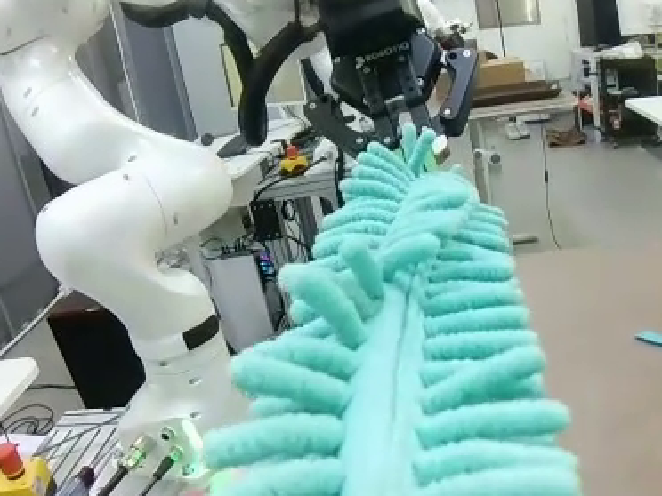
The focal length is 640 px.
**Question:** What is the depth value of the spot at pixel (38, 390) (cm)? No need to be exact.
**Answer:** The spot at pixel (38, 390) sits about 278 centimeters away.

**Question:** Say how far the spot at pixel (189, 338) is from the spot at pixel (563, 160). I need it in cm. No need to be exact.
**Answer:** That's roughly 428 centimeters.

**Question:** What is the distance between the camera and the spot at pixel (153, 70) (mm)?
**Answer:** The spot at pixel (153, 70) sits about 5489 millimeters away.

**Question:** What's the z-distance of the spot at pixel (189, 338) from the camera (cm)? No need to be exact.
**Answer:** I'd say 75 centimeters.

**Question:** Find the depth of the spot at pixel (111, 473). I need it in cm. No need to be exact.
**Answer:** Looks like 81 centimeters.

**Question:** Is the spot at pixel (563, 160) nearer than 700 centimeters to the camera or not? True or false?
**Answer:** True

